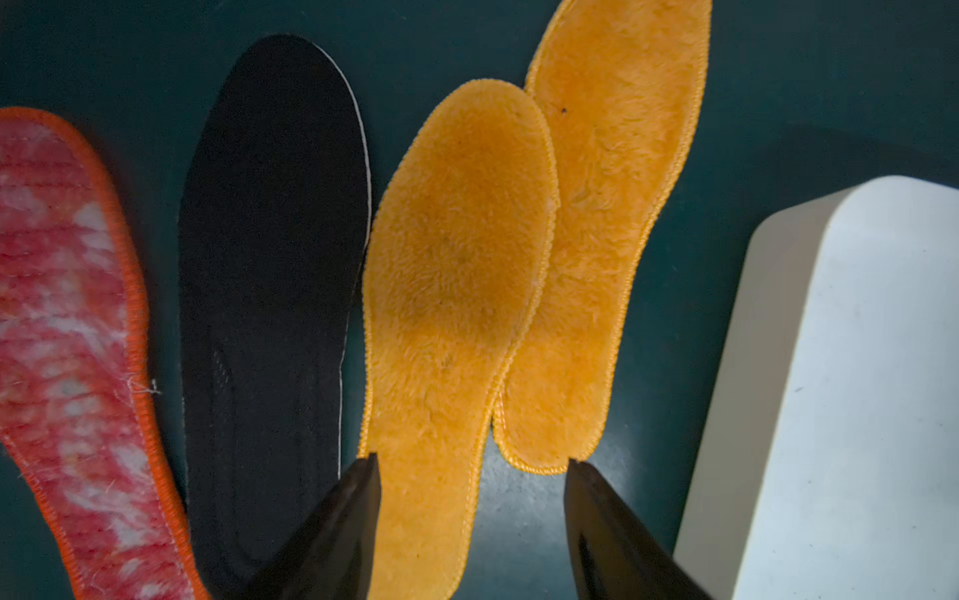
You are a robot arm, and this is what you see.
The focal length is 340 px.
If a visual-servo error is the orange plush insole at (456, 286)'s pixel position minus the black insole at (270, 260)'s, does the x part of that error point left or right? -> right
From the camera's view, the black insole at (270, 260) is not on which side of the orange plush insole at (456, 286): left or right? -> right
